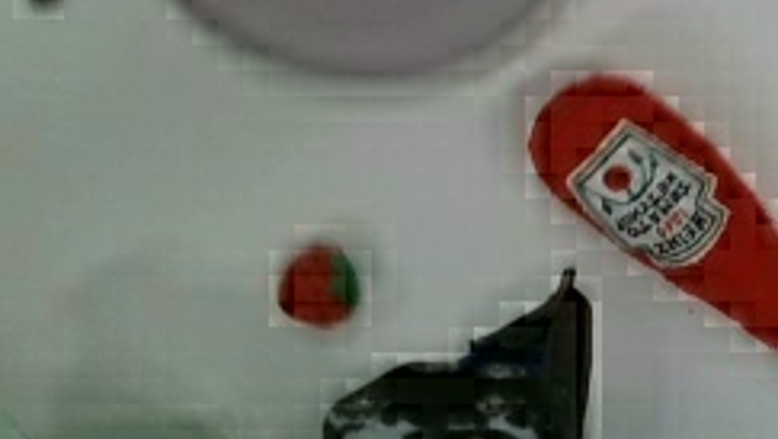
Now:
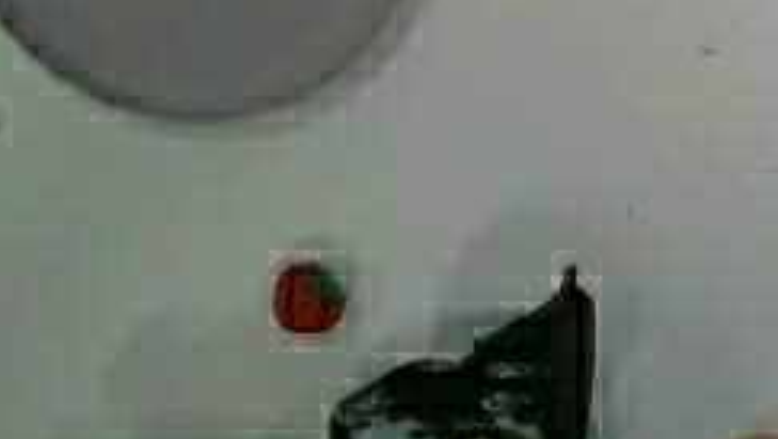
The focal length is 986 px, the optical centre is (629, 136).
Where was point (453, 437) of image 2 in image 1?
on the gripper
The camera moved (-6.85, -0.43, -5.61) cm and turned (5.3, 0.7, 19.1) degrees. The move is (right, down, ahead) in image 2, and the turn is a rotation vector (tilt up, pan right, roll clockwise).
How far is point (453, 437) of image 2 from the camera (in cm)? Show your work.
Same point in image 1: it moves with the camera, so can't triangulate
Depth by eye ≈ 10.2 cm
